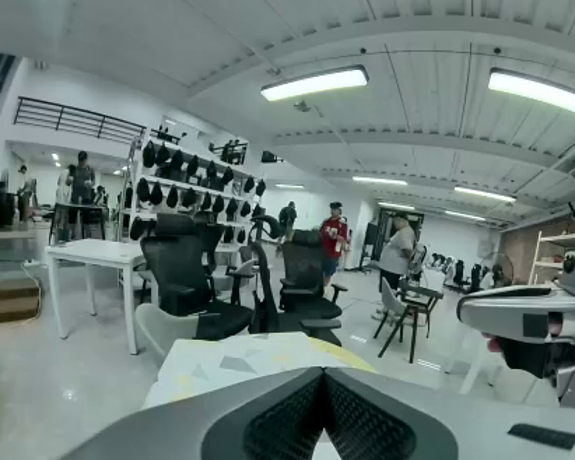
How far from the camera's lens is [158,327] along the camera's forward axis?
76.7 cm

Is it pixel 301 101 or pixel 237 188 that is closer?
pixel 301 101

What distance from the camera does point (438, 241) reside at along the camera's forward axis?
4886 mm

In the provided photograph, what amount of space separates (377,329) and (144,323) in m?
2.673

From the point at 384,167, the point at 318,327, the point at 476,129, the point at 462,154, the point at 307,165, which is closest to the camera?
the point at 318,327

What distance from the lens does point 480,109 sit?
5.592 feet

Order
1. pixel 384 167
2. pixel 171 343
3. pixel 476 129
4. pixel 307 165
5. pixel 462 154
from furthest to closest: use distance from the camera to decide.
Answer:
pixel 307 165 > pixel 384 167 > pixel 462 154 > pixel 476 129 > pixel 171 343

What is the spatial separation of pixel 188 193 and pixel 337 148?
303.1 centimetres

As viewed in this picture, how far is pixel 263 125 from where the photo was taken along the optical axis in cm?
390.8

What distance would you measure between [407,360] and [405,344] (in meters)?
0.358

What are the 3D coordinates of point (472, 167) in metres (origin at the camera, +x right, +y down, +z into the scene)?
(3.398, -1.344, 3.056)

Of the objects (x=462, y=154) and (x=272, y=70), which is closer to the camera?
(x=272, y=70)

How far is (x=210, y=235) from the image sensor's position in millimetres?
2584

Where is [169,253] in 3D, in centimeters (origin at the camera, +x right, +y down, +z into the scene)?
(-88.4, 15.7, 152.4)

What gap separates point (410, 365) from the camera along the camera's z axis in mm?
1617

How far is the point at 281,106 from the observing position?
314.2cm

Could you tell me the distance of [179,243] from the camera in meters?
1.631

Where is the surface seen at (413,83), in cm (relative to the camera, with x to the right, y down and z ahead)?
(127.2, -166.3, 184.6)

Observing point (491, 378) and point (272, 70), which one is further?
point (272, 70)

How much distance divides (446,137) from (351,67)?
2.000 meters

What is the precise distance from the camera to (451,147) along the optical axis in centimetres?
245.5

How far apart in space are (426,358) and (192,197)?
3.422 meters

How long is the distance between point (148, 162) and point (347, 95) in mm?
2488
